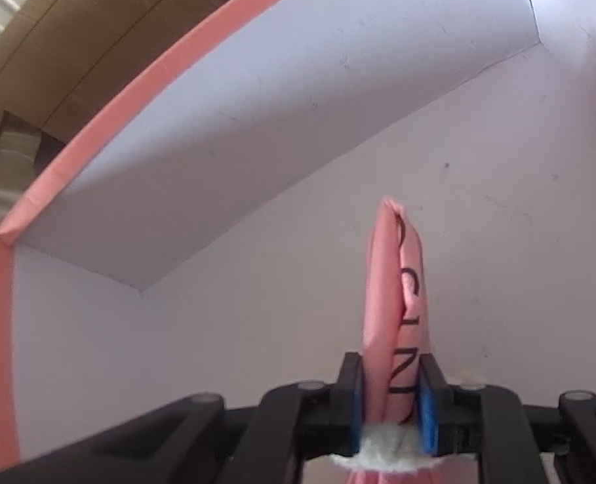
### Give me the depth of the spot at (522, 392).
182 mm.

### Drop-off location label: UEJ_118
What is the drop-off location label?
The drop-off location label is UEJ_118.

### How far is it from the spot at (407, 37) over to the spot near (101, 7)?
692 mm.

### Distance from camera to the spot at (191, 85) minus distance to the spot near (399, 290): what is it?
83 mm.

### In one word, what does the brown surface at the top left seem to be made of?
Wood

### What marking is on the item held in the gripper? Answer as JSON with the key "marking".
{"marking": "dark printed letters"}

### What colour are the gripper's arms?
Black

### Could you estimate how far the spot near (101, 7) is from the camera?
707 mm.

